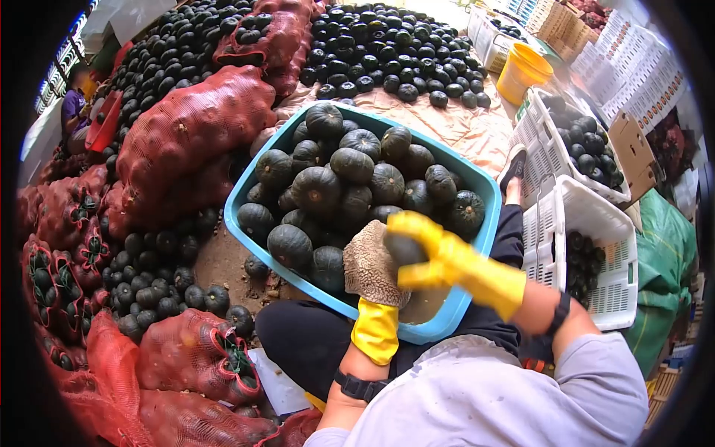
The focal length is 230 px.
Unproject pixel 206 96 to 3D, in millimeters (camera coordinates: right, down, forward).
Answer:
(-583, -452, 600)

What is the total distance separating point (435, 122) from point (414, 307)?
31.56 inches

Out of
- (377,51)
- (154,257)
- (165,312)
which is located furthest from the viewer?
(377,51)

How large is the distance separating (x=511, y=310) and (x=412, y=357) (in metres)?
0.198

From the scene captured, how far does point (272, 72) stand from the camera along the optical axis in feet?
2.888

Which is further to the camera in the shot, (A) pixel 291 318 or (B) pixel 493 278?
(A) pixel 291 318

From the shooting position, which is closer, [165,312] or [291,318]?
[291,318]

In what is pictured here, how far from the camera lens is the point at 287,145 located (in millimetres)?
559

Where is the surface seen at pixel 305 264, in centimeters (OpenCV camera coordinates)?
(-12.0, 9.1, 44.3)

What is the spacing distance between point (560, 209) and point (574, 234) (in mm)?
432

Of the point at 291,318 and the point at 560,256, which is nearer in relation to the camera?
the point at 291,318

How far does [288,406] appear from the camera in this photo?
0.547 metres

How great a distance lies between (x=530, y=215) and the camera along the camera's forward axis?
2.158 feet

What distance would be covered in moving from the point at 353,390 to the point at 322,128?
1.786ft

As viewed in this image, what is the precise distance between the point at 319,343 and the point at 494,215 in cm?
46.6

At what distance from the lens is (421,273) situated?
335 millimetres

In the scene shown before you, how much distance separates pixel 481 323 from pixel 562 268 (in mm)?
259

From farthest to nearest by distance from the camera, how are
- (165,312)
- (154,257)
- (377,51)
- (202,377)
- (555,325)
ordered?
(377,51) > (154,257) > (165,312) > (202,377) > (555,325)

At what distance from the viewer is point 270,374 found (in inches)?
23.27

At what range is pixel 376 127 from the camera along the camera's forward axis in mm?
565

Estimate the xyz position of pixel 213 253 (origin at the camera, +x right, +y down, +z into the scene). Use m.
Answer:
(-0.596, 0.135, 0.754)

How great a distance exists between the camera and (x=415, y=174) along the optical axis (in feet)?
1.948

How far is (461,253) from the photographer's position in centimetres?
34.1
